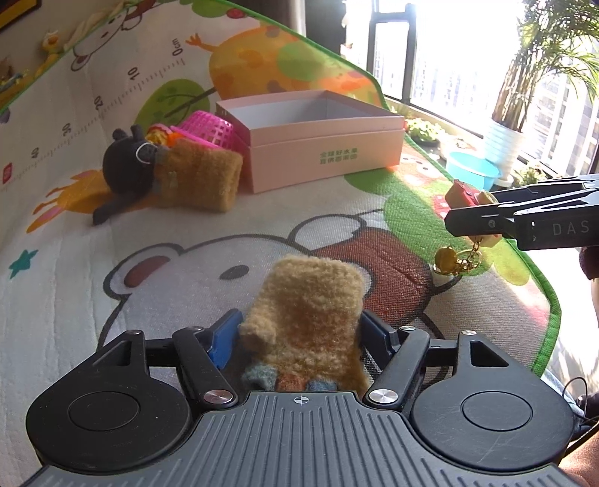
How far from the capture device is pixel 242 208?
265 mm

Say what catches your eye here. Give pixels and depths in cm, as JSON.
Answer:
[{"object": "cartoon-printed mat", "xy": [93, 243], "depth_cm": 22.0}, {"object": "black plush", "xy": [123, 162], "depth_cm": 25.0}, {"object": "fuzzy tan mitten", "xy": [307, 311], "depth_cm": 13.9}]

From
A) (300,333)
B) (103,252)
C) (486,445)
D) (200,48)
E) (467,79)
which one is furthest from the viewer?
(467,79)

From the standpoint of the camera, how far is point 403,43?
2.201 m

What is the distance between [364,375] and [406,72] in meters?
3.062

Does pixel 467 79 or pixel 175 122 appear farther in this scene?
pixel 467 79

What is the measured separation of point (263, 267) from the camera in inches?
8.04

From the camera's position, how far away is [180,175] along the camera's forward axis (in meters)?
0.247

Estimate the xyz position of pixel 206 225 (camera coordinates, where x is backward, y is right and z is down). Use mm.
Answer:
(-244, -85, -20)

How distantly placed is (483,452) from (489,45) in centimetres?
270.6

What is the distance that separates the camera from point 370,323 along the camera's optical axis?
0.404ft

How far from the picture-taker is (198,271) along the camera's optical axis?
20.1 cm

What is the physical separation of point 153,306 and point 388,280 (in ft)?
0.549

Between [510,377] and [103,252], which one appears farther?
[103,252]

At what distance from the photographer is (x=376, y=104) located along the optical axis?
0.517 metres

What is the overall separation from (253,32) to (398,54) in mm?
2721

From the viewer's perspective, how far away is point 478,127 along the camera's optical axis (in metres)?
1.927

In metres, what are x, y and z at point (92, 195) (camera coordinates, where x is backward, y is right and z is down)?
(-0.288, -0.270, -0.068)
